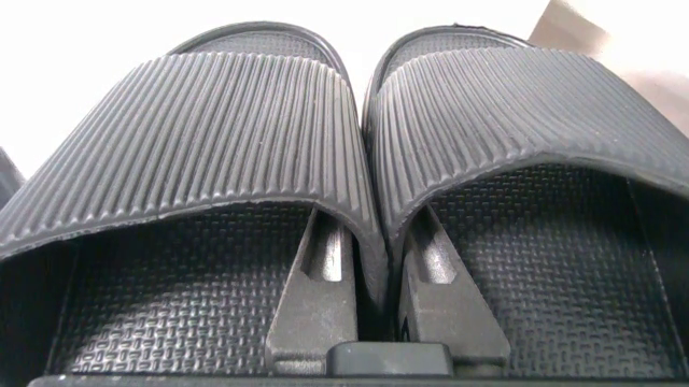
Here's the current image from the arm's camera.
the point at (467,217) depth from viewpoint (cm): 10
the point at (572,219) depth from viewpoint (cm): 12
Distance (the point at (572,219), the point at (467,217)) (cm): 4
